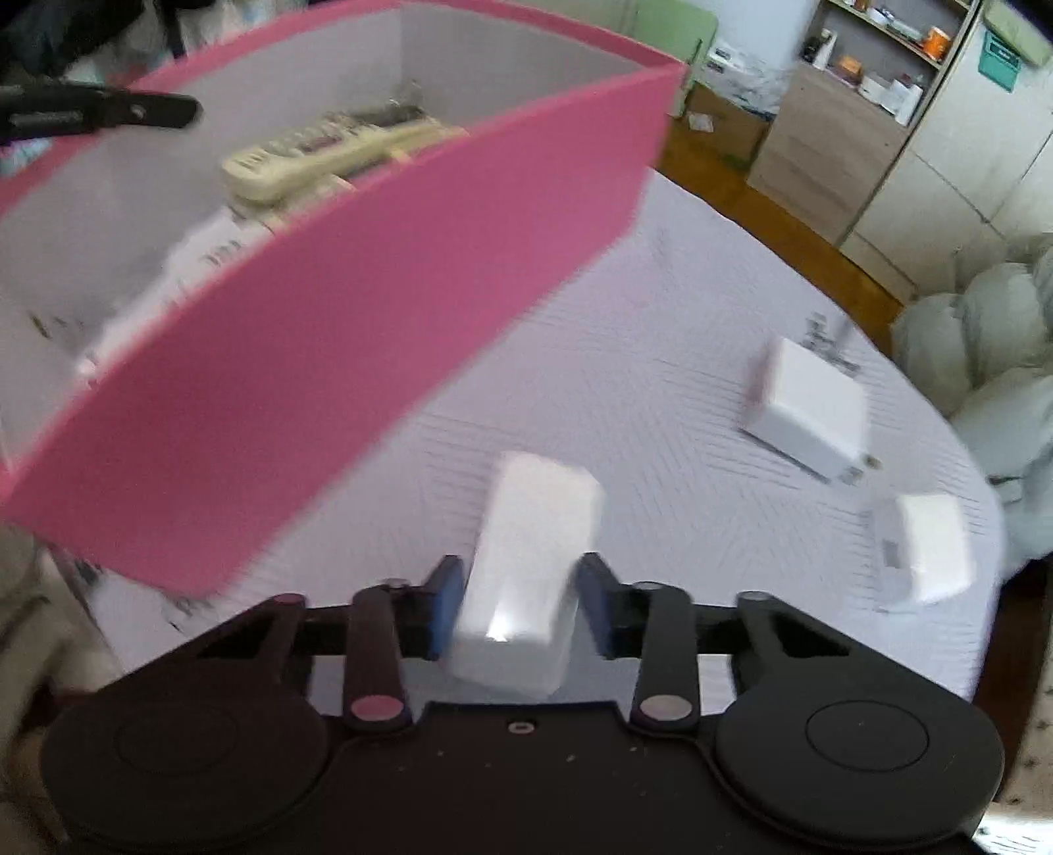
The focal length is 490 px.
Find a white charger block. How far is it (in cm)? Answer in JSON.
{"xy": [527, 566], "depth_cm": 13.8}
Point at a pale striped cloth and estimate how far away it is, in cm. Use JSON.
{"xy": [659, 395], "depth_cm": 21.5}
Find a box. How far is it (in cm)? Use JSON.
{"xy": [343, 329], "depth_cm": 12.1}
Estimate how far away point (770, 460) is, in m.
0.208
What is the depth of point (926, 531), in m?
0.171
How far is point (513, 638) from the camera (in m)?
0.128
